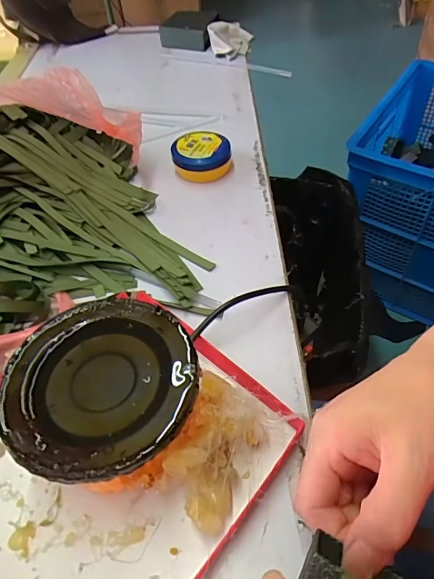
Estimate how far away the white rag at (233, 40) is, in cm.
75.5
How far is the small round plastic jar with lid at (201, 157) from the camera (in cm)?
52.0
